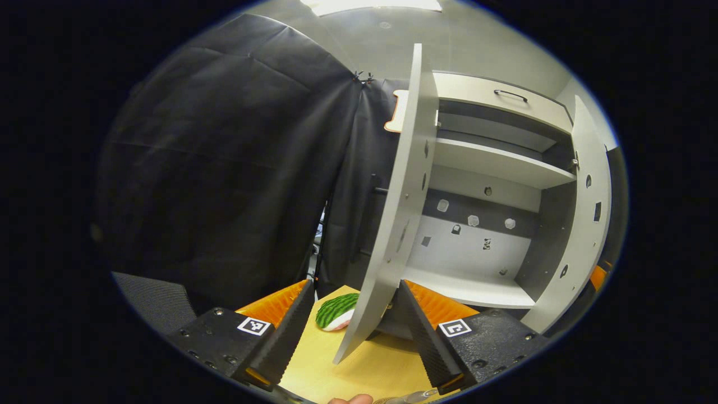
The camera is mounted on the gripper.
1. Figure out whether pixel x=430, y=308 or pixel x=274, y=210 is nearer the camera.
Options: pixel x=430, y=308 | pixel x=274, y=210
pixel x=430, y=308
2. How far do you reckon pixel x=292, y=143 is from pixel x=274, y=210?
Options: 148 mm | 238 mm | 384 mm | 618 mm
238 mm
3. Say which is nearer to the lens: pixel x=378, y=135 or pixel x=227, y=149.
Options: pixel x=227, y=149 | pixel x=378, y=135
pixel x=227, y=149
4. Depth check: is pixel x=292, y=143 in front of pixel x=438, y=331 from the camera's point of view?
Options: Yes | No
No
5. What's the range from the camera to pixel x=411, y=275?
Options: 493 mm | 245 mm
493 mm
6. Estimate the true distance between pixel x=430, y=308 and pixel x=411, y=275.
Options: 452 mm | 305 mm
452 mm
